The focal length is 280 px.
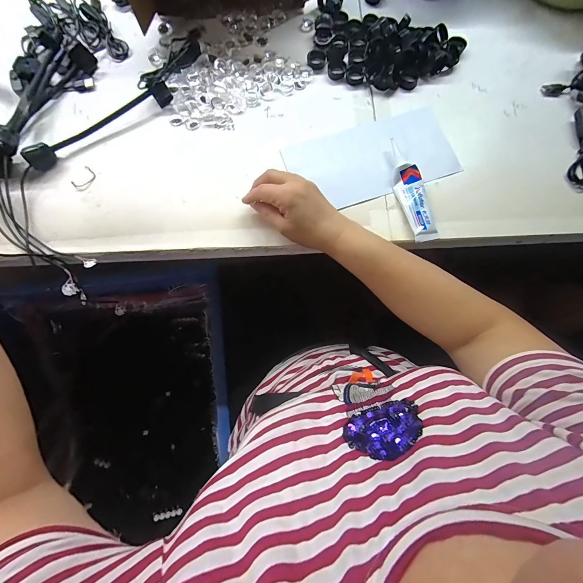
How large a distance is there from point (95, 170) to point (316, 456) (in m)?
0.458

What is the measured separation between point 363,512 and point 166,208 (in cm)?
39.3

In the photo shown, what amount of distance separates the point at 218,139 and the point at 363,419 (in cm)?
41.0

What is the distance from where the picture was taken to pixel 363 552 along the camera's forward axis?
15.7cm

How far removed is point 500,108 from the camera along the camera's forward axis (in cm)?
41.8

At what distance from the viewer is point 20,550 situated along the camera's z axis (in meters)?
0.170

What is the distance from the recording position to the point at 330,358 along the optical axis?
0.387 meters

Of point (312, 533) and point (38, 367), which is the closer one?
point (312, 533)

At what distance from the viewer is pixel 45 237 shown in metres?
0.366

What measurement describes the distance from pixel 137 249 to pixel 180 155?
15.2cm

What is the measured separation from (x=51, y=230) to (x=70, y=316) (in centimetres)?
48.6

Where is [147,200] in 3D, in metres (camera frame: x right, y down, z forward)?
(-0.200, -0.125, 0.383)

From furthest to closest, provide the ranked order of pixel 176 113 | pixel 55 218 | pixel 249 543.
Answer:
pixel 176 113
pixel 55 218
pixel 249 543

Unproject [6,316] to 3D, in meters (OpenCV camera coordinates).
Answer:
(-0.662, 0.057, 0.642)

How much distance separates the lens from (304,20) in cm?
44.8

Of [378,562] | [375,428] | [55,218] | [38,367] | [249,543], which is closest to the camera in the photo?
[378,562]

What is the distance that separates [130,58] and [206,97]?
6.09 inches

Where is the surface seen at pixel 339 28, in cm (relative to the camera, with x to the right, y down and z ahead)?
(7.8, -42.6, 44.8)

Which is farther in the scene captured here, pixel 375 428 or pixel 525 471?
pixel 375 428

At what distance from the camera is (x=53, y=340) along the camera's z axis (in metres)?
0.715

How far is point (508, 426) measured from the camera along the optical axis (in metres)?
0.215

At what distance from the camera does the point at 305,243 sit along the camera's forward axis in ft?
1.106

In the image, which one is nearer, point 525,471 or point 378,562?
point 378,562
